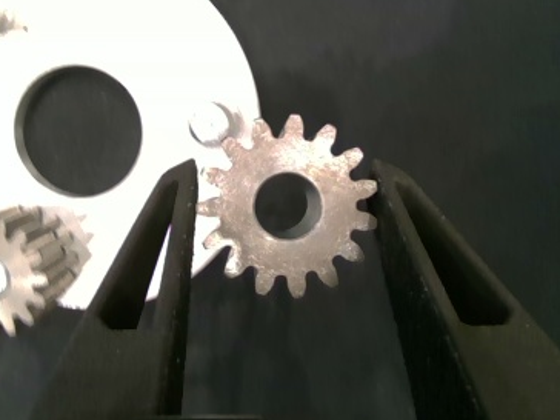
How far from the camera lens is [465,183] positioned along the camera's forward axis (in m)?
0.19

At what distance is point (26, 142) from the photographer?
18.8cm

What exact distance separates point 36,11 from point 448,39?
0.15m

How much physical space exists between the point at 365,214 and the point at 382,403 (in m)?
0.13

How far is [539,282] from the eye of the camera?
0.20m

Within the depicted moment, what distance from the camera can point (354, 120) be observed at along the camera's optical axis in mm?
189

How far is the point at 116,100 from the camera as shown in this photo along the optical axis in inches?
7.32

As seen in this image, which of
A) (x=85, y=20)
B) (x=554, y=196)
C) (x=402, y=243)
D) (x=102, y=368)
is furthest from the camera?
(x=554, y=196)

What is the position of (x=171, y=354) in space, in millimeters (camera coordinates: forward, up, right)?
(73, -21, -16)

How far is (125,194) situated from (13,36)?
7.2 centimetres

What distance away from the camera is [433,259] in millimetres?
101

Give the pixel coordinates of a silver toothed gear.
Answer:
[286,210]

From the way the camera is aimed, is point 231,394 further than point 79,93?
Yes

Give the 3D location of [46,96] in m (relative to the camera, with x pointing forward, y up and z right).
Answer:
(0.185, 0.044, -0.091)

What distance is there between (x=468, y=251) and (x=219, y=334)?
0.437 feet

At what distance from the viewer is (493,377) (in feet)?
0.23

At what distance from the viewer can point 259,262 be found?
112 millimetres

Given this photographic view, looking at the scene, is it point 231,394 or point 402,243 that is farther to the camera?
point 231,394
